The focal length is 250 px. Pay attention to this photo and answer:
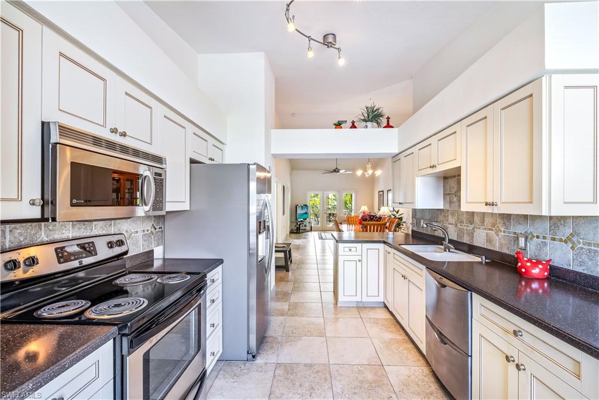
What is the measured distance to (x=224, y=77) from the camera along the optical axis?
3.45m

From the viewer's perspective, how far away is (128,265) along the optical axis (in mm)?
1929

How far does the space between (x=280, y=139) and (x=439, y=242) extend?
105 inches

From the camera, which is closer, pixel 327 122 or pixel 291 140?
pixel 291 140

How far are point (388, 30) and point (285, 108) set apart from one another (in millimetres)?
3092

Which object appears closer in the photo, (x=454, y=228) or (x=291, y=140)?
(x=454, y=228)

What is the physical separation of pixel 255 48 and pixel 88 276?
3038 millimetres

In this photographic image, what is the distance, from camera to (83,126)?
118 centimetres

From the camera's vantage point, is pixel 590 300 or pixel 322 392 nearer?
pixel 590 300

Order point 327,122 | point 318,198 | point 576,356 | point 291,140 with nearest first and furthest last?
point 576,356 → point 291,140 → point 327,122 → point 318,198

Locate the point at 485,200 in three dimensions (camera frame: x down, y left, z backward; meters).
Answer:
(0.00, -1.37, -1.88)

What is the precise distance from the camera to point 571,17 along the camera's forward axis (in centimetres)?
138

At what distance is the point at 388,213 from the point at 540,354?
6.51 metres

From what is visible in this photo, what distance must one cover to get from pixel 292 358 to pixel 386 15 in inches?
134

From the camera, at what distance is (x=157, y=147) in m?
1.78

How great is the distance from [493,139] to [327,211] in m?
10.3

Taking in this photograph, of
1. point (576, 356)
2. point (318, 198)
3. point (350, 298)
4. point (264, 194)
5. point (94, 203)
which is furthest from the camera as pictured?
point (318, 198)

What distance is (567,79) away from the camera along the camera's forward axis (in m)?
1.39

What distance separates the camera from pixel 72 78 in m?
1.14

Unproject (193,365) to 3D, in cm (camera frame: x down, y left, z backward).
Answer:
(106, 68, -163)

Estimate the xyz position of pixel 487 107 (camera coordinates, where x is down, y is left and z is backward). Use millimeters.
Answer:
(-676, -1376, -1864)

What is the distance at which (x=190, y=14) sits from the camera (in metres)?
2.57

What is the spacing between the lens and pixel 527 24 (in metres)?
1.50
